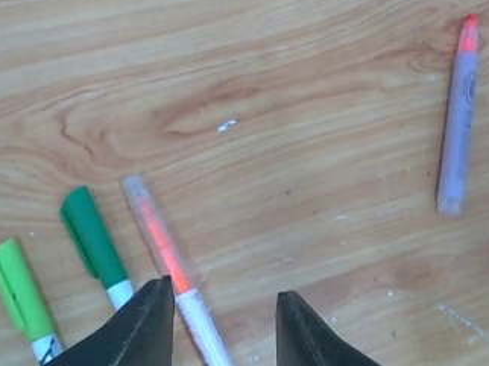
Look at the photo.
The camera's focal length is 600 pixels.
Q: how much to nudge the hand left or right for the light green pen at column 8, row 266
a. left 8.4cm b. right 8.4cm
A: a
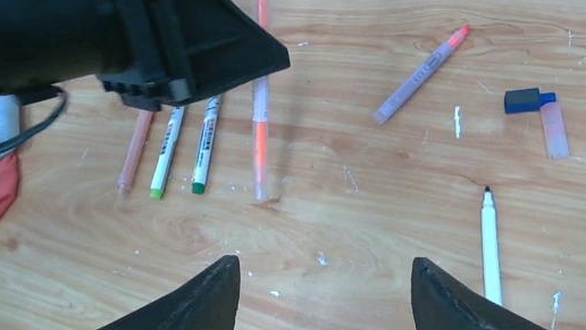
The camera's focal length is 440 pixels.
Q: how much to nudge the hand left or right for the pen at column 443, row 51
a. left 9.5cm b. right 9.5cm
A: b
